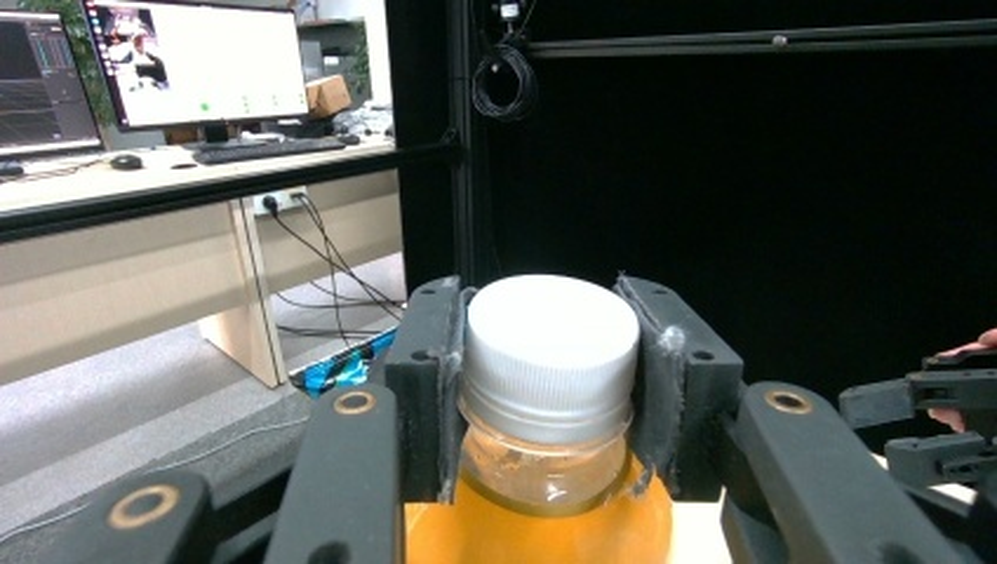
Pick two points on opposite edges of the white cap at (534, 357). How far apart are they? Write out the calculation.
Physical size ≈ 2.5 cm
Endpoints: (466, 351), (633, 368)
Size in pixels = √((633 − 466)² + (368 − 351)²) = 168 px
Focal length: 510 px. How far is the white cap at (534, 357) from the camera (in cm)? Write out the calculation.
Depth = focal length × physical size ÷ size in pixels = 510 × 2.5 ÷ 168 = 7.6 cm
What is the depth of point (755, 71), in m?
1.008
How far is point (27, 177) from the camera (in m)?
1.289
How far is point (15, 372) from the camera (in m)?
1.173
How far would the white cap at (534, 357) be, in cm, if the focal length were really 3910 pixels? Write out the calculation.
Depth = focal length × physical size ÷ size in pixels = 3910 × 2.5 ÷ 168 = 58.2 cm
